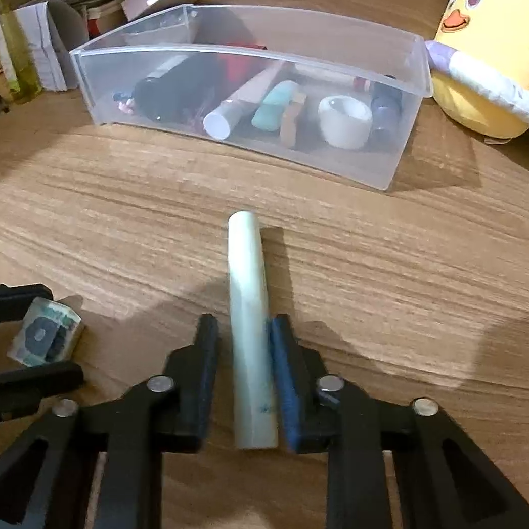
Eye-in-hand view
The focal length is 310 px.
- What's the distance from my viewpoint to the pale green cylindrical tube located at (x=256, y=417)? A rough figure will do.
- About 0.10 m from the camera.
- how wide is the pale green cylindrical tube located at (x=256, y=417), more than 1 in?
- no
